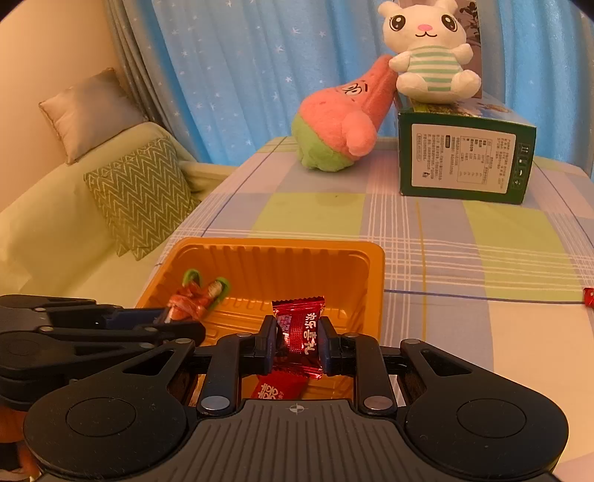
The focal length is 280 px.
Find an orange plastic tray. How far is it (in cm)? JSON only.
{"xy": [264, 271], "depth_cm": 27.2}
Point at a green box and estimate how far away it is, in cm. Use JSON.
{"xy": [471, 148], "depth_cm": 29.6}
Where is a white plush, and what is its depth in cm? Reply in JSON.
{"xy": [427, 37], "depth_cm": 24.7}
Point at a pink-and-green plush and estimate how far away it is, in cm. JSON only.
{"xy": [337, 122], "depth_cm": 39.5}
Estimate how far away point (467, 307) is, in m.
0.23
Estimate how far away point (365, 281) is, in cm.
23.0
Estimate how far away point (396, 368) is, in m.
0.09
